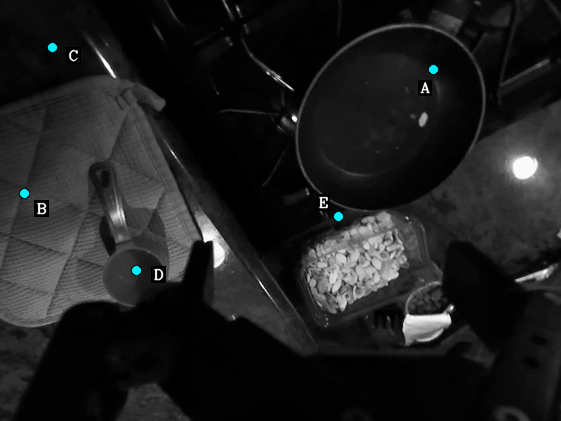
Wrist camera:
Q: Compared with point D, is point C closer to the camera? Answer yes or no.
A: Yes
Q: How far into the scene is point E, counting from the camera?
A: About 612mm
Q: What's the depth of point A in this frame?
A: About 467mm
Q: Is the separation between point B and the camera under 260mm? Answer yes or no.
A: No
